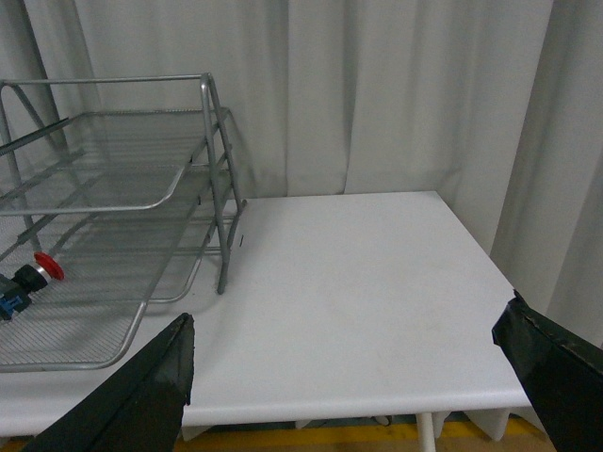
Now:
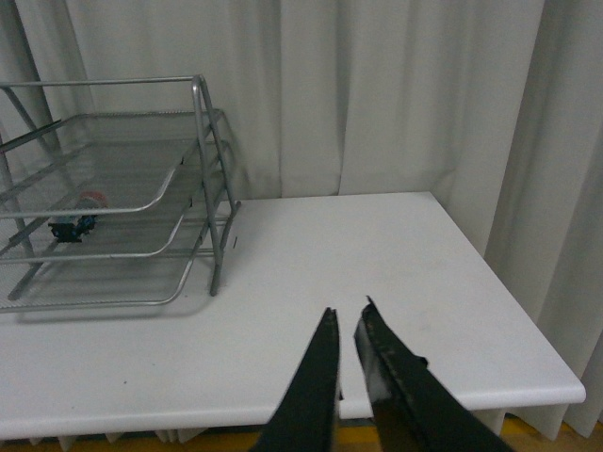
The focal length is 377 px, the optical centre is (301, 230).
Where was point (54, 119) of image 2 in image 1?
[61, 116]
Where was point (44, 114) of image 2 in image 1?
[51, 111]
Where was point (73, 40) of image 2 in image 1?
[81, 38]
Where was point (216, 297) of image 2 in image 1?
[223, 295]
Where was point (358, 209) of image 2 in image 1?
[364, 208]
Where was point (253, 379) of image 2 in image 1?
[262, 377]
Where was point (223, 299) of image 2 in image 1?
[231, 297]
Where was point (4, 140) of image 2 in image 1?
[12, 138]
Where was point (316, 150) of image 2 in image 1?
[322, 148]
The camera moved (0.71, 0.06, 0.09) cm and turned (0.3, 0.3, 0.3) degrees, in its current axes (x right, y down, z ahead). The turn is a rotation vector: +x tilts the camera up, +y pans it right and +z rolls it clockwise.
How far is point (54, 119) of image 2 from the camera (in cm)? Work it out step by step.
Same point in image 1: (61, 116)
Lens distortion: small
Corrected for the turn = (61, 116) rotated by (-0.3, -0.3, -0.3) degrees = (58, 119)
Parallax in x = 58 − 54 = 4 px, too small to triangulate
Estimated depth ≈ 64.0 cm
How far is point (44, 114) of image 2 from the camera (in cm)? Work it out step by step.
Same point in image 1: (51, 111)
Lens distortion: small
Corrected for the turn = (51, 111) rotated by (-0.3, -0.3, -0.3) degrees = (48, 114)
Parallax in x = 48 − 44 = 4 px, too small to triangulate
Estimated depth ≈ 63.8 cm
